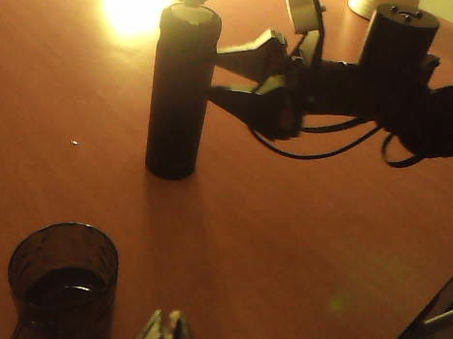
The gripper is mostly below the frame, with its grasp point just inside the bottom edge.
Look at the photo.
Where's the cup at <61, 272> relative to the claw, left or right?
left
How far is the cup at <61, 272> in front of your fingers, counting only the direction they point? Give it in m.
0.220 m
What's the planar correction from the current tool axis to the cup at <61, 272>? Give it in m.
left: 0.121 m, down: 0.200 m
